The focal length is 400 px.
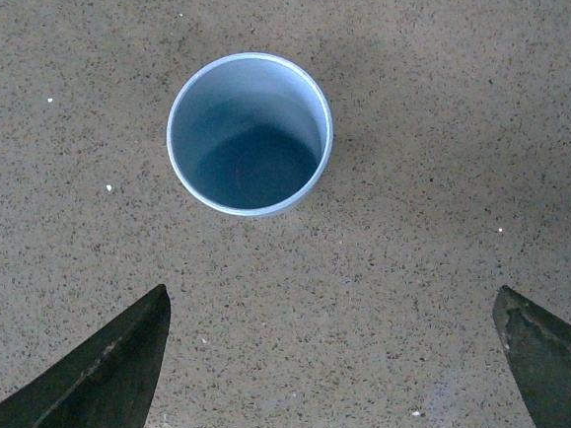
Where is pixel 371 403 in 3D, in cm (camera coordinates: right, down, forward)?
(5.8, 12.9, 26.4)

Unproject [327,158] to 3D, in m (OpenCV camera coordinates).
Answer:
(0.020, -0.026, 0.182)

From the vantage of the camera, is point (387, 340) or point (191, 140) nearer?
point (191, 140)

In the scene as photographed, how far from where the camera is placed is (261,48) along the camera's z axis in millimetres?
300

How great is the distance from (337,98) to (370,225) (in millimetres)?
98

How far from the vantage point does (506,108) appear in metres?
0.286

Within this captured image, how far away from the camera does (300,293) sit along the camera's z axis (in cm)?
27.5

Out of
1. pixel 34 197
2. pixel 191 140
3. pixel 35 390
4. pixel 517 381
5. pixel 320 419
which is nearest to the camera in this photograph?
pixel 35 390

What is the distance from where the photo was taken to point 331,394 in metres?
0.266

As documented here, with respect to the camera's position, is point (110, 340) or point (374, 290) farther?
point (374, 290)

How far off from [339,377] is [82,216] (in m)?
0.216

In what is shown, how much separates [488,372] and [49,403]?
0.278 metres

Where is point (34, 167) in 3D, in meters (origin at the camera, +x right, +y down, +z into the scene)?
(-0.187, -0.035, 0.293)

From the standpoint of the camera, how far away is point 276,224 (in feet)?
0.924

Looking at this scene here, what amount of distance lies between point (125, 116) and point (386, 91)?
195 millimetres

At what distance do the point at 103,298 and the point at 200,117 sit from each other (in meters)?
0.157

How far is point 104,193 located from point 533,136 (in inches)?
12.44

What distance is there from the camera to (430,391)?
26.3 cm

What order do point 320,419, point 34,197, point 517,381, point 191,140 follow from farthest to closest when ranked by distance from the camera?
point 34,197 → point 320,419 → point 191,140 → point 517,381

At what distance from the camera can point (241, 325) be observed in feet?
0.900

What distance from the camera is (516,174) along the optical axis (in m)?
0.280

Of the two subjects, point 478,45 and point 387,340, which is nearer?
point 387,340

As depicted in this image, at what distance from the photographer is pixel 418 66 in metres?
0.294
